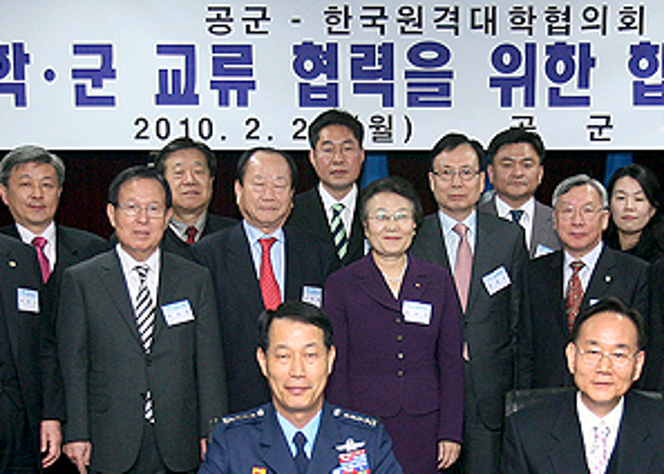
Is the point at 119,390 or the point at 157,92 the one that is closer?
the point at 119,390

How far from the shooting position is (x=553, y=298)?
3.71m

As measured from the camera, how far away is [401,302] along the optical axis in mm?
3509

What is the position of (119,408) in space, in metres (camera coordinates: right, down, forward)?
(-0.66, 0.53, 3.45)

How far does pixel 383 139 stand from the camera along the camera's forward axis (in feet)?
14.9

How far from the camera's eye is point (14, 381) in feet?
11.7

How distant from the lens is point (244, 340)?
3.84 meters

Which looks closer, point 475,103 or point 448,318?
point 448,318

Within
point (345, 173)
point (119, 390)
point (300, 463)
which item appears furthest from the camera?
point (345, 173)

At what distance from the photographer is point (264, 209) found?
383 cm

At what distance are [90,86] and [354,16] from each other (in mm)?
1106

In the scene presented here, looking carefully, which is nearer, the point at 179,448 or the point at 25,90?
the point at 179,448

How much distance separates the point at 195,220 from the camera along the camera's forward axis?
425 centimetres

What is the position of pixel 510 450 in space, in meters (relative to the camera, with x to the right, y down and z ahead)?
(0.44, 0.53, 2.66)

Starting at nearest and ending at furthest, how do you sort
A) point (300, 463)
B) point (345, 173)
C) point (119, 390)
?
point (300, 463) → point (119, 390) → point (345, 173)

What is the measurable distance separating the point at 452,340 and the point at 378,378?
0.89ft

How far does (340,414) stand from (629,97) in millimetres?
2365

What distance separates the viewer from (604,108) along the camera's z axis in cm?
443

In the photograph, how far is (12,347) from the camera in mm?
3568

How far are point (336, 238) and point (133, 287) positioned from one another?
2.85ft

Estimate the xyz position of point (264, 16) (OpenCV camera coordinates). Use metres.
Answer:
(-0.26, -0.89, 4.56)

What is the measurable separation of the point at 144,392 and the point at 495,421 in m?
1.19

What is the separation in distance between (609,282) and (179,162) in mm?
1675
